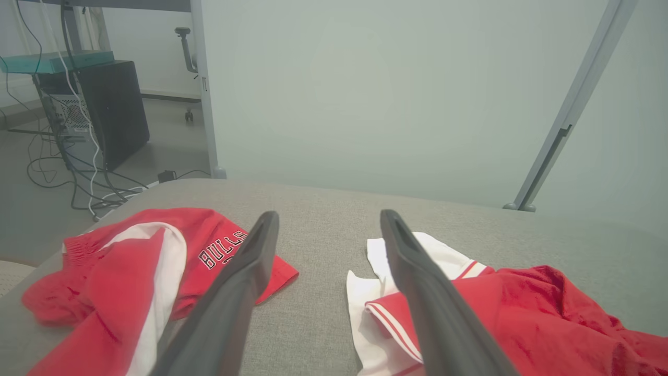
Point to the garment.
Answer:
(532, 308)

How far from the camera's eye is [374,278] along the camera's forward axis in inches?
11.89

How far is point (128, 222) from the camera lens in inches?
11.71

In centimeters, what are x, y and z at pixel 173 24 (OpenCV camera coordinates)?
(-155.4, -171.7, 241.0)

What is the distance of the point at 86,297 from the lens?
186 mm

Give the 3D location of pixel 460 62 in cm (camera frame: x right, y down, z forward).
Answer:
(32.3, -35.1, 64.2)

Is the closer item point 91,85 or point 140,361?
point 140,361

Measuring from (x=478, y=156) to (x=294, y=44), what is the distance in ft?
2.000

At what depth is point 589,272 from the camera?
1.142ft

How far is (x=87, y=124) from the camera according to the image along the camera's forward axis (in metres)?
1.107

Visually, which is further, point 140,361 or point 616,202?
point 616,202

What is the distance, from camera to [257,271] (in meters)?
0.078

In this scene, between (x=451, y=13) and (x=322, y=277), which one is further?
(x=451, y=13)

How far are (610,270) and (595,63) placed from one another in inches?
23.13

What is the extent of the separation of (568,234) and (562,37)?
0.510m

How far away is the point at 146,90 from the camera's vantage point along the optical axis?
2748mm

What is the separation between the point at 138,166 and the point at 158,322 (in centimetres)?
152.6

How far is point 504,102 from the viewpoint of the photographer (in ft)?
2.239
